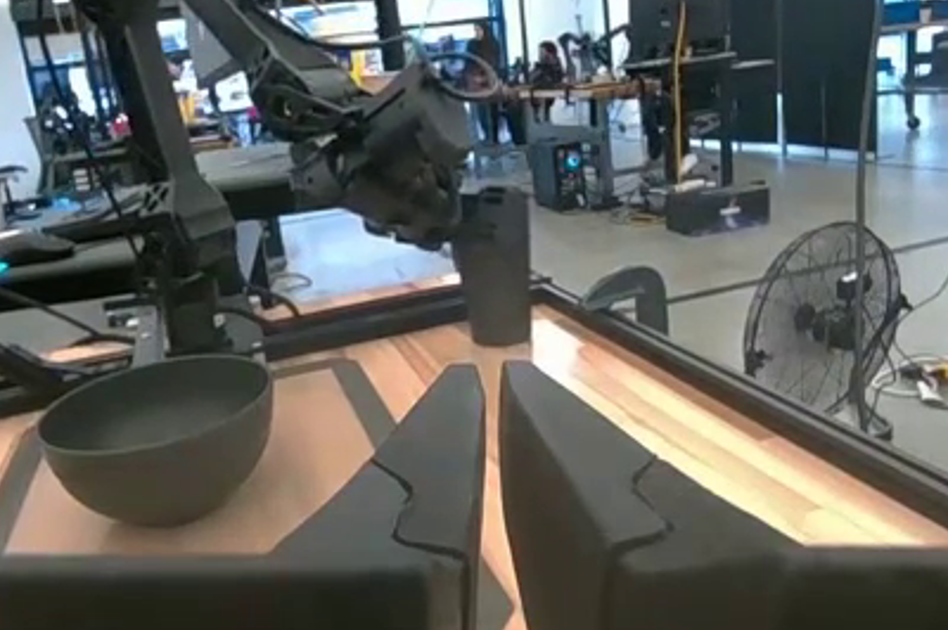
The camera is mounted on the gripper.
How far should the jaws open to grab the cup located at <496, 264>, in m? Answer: Just about 0.063m.
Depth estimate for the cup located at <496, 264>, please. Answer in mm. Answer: The camera is 657mm from the cup located at <496, 264>.
